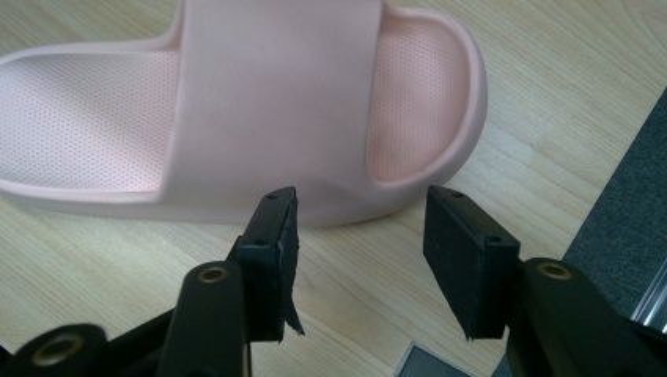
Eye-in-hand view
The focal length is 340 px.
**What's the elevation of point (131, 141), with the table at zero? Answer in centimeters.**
2.9 centimeters

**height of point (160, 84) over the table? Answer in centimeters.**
3.0 centimeters

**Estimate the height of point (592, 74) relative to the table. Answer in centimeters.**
0.0 centimeters

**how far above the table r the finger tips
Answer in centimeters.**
7.5 centimeters

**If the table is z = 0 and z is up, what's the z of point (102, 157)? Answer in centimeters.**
3.0 centimeters

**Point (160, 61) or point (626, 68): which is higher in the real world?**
Point (160, 61)

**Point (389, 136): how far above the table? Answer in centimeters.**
2.6 centimeters

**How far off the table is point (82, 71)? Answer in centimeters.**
3.0 centimeters

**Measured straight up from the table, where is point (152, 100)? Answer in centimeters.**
3.0 centimeters

